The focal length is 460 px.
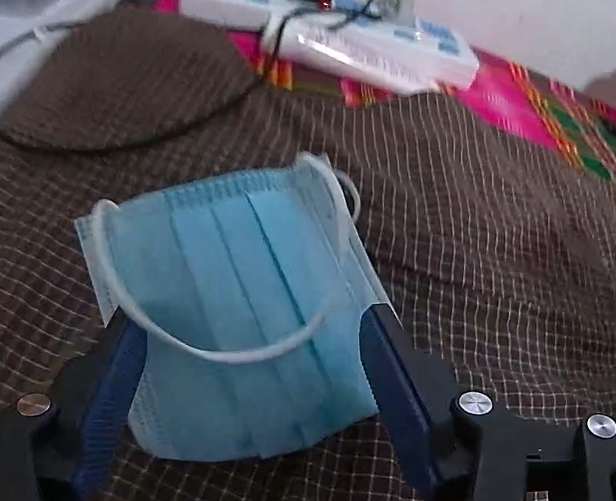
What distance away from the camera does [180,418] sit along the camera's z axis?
0.113 meters

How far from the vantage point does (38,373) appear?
5.08 inches

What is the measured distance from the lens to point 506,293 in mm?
209

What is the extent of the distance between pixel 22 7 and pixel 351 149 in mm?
288

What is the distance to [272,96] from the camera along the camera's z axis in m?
0.252

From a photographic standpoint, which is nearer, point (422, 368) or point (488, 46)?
point (422, 368)

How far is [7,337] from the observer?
0.134 meters

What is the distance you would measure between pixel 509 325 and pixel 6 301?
214mm

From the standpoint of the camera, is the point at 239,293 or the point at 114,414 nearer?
the point at 114,414

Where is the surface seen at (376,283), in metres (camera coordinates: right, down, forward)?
(0.022, 0.011, 0.145)

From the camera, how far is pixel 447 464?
0.230 feet

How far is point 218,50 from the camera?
25.2cm

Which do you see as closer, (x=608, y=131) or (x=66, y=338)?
(x=66, y=338)

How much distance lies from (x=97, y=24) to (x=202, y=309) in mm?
243

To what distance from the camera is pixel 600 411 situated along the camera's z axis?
182 mm

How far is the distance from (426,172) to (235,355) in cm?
16.7

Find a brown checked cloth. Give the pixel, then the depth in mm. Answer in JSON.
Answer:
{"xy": [474, 211], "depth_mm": 231}

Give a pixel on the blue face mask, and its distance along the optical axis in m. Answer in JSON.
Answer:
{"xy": [245, 308], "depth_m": 0.118}

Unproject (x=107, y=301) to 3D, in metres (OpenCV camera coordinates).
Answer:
(-0.049, 0.014, 0.106)
